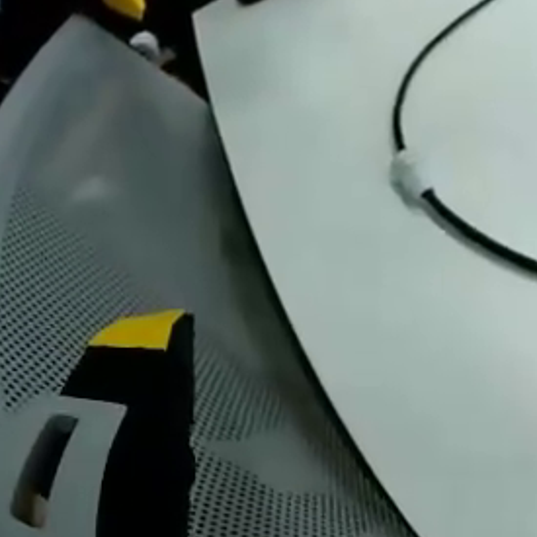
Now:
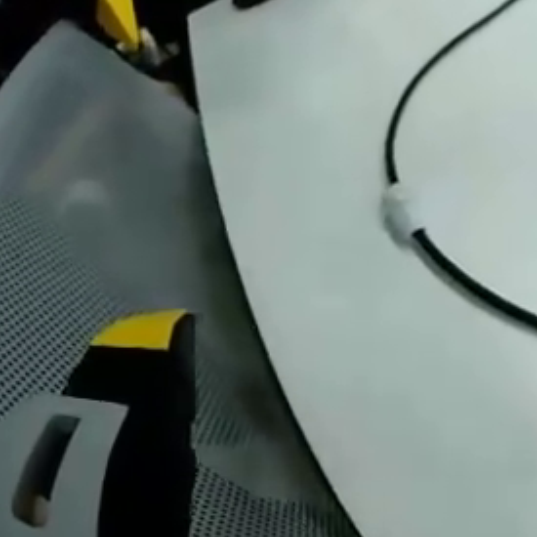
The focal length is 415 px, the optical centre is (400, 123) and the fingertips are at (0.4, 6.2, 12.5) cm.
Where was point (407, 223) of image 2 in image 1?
[417, 184]
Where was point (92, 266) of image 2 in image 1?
[113, 252]
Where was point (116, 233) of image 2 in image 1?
[135, 219]
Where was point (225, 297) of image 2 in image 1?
[246, 278]
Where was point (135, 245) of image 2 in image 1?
[154, 230]
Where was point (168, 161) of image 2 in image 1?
[182, 150]
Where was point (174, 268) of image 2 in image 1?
[193, 254]
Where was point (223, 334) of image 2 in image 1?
[244, 321]
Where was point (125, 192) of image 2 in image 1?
[141, 183]
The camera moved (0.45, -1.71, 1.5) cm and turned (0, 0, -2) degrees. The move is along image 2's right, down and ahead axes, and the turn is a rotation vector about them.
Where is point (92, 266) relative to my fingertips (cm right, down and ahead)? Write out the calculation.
Match in image 1: (113, 252)
Lens distortion: too large to triangulate
Estimated depth ≈ 18.4 cm
Right of the camera ≈ -18.2 cm
Down from the camera ≈ 8.5 cm
From the fingertips = (right, down, depth) - fingertips = (-18.2, 8.5, 18.4) - (0.4, 6.2, 12.5) = (-18.6, 2.3, 5.9) cm
Between the fingers? no
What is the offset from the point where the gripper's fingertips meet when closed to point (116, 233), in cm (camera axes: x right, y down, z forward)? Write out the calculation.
Match in image 1: (135, 219)
Lens distortion: too large to triangulate
Estimated depth ≈ 21.4 cm
Right of the camera ≈ -18.3 cm
Down from the camera ≈ 7.1 cm
From the fingertips = (right, down, depth) - fingertips = (-18.3, 7.1, 21.4) - (0.4, 6.2, 12.5) = (-18.7, 0.9, 8.9) cm
Between the fingers? no
